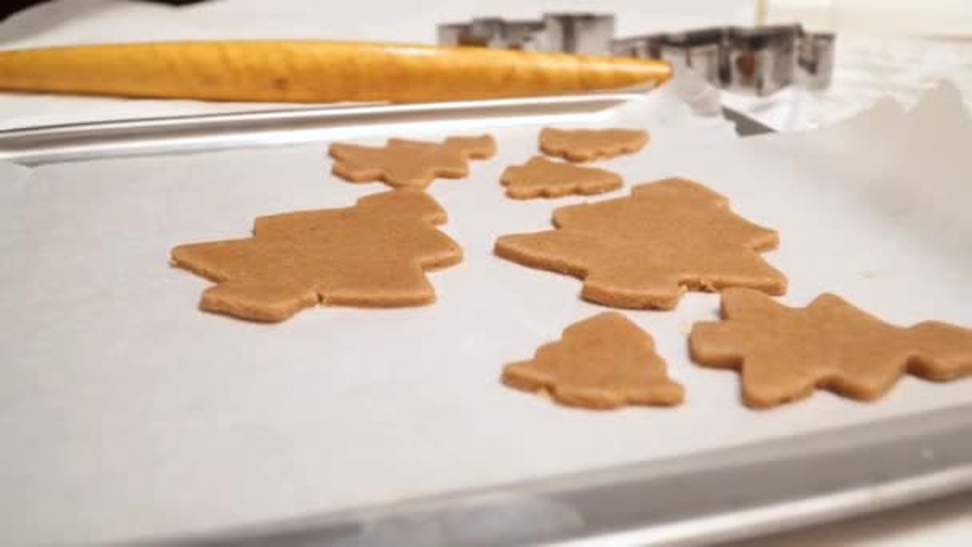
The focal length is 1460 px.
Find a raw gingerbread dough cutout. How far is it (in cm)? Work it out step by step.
Location: (328, 258)
Endpoints: (175, 264), (450, 239)
Apparent size = sqrt((450 - 175)^2 + (264 - 239)^2) = 276 px
Actual size: about 8.5 cm
Depth = focal length * actual size / apparent size = 1460 * 8.5 / 276 = 45.0 cm
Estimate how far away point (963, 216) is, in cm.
46.1
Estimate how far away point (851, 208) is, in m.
0.484
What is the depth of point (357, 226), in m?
0.471
